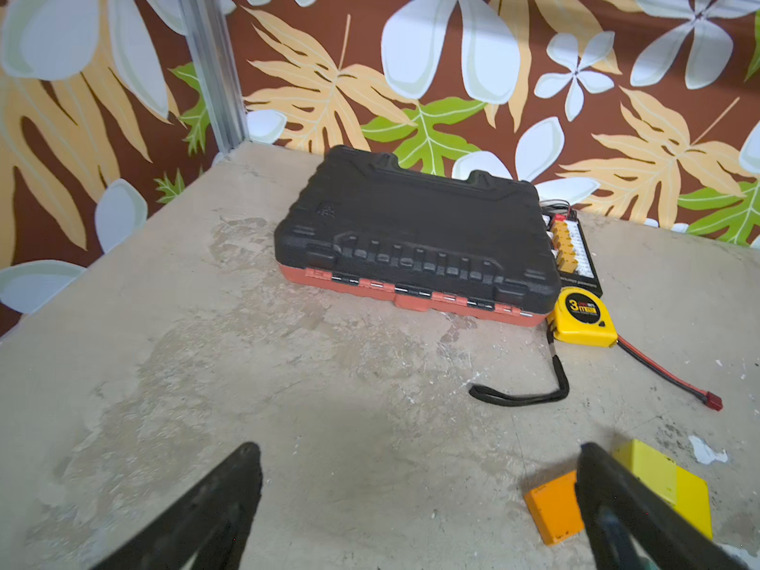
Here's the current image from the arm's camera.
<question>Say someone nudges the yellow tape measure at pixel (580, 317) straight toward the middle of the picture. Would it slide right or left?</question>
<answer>Left.</answer>
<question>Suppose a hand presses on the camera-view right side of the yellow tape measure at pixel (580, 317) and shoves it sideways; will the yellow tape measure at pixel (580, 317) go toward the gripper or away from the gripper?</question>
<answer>Toward the gripper.</answer>
